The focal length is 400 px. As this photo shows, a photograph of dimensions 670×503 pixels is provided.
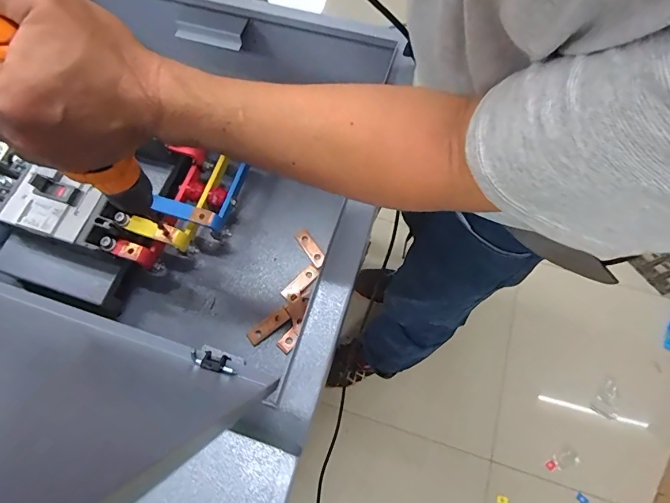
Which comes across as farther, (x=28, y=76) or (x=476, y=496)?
(x=476, y=496)

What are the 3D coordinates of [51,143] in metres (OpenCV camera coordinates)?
(-0.166, -0.063, 0.224)

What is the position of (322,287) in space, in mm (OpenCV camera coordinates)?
(-14, 36, 392)

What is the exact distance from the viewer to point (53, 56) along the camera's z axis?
200 millimetres

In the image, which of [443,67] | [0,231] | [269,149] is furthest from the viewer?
[0,231]

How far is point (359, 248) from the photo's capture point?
0.404 meters

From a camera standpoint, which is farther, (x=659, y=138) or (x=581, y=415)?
(x=581, y=415)

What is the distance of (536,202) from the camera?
216mm

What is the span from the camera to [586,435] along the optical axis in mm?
1108

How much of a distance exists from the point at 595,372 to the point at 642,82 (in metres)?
1.311

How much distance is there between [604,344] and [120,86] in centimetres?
141.7

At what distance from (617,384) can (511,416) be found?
1.025ft

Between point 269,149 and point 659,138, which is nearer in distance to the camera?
point 659,138

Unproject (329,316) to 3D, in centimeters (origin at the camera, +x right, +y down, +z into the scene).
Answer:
(-0.7, 6.3, 38.4)

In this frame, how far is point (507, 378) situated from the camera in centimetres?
121.0

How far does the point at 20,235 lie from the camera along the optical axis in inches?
20.10

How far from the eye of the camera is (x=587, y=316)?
4.236ft

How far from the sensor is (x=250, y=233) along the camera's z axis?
1.872ft

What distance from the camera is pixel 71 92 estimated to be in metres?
0.212

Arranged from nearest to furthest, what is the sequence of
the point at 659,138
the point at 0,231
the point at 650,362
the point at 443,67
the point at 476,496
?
the point at 659,138, the point at 443,67, the point at 0,231, the point at 476,496, the point at 650,362

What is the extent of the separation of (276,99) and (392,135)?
79 mm

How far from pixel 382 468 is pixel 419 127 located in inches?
45.43

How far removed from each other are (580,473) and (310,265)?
3.301 ft
